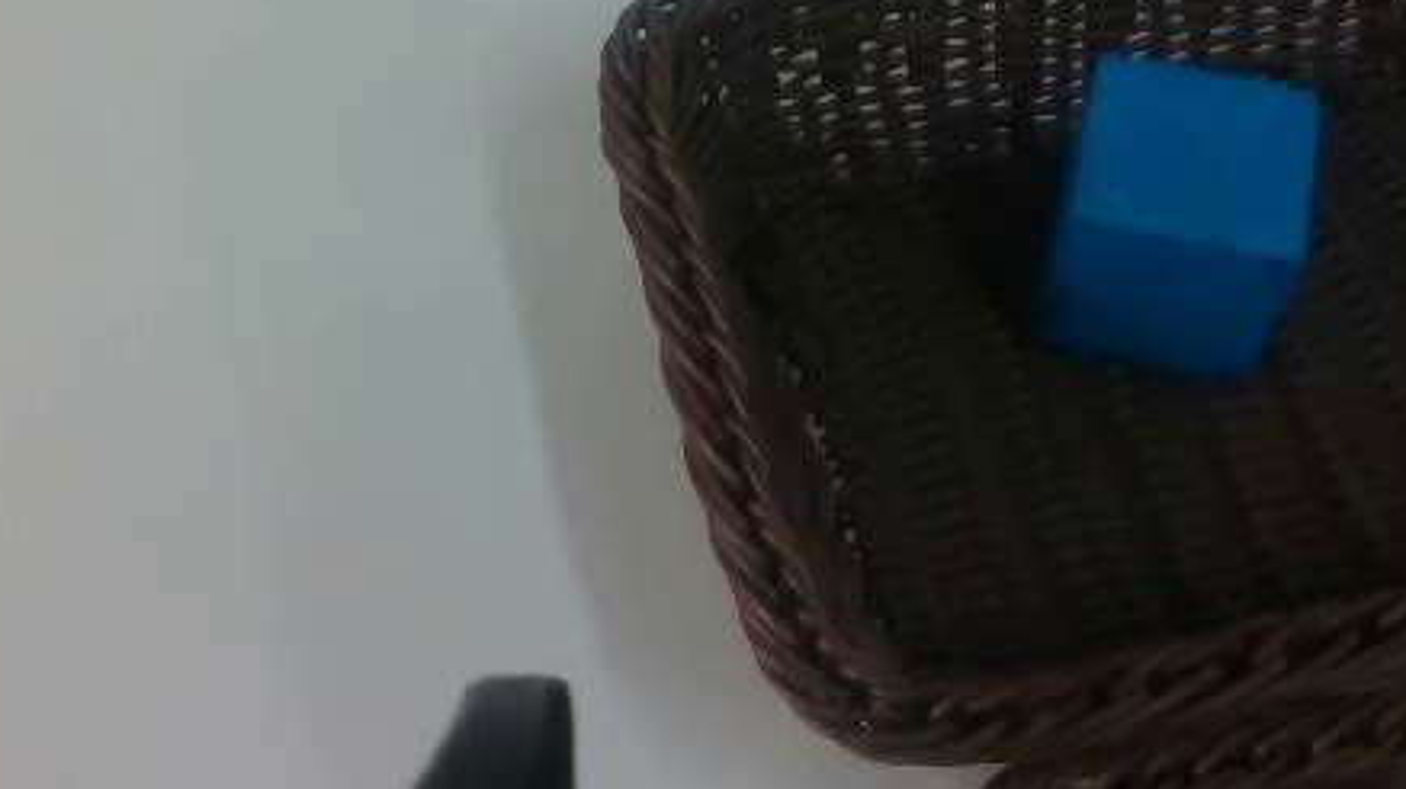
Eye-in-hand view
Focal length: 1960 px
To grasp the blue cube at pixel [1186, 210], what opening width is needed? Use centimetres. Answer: 5.0 centimetres
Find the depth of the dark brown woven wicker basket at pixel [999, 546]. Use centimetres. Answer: 44.0 centimetres
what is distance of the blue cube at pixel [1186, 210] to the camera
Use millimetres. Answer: 424 millimetres
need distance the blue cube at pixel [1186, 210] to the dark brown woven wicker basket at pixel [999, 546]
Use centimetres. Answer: 8.5 centimetres
